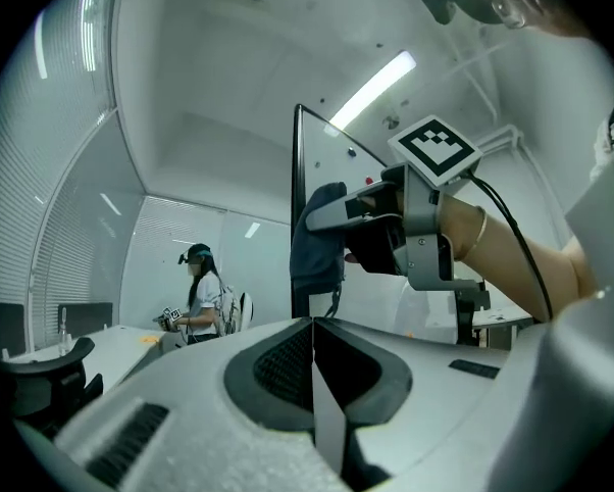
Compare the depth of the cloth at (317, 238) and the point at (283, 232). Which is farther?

point at (283, 232)

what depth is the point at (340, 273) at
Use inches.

6.6

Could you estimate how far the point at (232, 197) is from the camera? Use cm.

208.1

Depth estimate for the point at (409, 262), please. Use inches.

4.9

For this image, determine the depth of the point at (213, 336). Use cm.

92.4

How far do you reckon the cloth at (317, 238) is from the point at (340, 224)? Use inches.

1.2

